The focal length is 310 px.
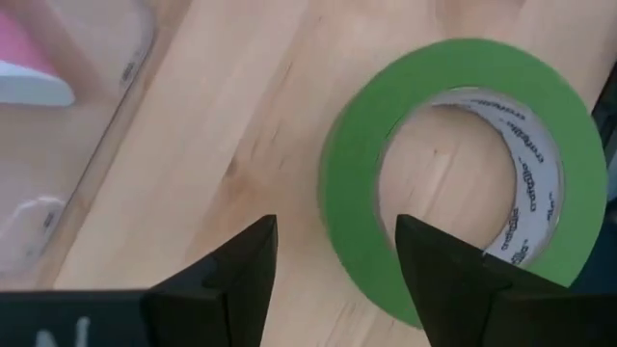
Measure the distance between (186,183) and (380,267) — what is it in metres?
0.100

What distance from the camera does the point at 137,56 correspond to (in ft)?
0.488

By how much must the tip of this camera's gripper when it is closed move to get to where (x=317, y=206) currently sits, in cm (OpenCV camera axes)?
(-0.7, -0.3, 5.4)

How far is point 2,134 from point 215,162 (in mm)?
98

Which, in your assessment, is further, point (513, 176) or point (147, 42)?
point (513, 176)

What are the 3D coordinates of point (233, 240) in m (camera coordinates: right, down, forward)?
(-0.021, 0.017, 0.084)

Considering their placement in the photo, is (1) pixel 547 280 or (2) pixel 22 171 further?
(2) pixel 22 171

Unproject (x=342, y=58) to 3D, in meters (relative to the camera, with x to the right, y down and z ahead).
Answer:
(0.016, -0.061, 0.161)

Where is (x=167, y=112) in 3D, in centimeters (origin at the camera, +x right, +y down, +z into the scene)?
(-7.0, -3.1, 15.2)

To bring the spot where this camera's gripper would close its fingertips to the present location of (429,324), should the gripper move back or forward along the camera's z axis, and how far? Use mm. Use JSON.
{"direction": "back", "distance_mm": 26}

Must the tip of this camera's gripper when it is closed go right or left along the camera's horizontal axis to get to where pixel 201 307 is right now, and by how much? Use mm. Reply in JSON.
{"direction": "left", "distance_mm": 27}

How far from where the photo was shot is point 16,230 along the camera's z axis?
0.482 ft

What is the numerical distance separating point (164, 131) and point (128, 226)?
5.0 centimetres

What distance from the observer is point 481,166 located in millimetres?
172

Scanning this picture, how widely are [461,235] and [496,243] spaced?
0.018 metres

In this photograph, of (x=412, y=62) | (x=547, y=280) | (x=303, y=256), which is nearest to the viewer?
(x=547, y=280)

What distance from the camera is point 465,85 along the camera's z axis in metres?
0.135

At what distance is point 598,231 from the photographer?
0.458 feet

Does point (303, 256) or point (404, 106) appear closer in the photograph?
point (404, 106)

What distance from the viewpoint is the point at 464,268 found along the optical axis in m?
0.068

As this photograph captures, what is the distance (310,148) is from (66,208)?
0.122 metres

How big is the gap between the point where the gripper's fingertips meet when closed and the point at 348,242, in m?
0.026

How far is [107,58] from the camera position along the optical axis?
0.483 feet

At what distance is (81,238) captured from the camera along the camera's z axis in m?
0.150

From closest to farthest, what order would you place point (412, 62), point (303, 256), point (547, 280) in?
point (547, 280) → point (412, 62) → point (303, 256)

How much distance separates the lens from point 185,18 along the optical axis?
0.150 metres

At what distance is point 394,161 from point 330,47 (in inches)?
2.68
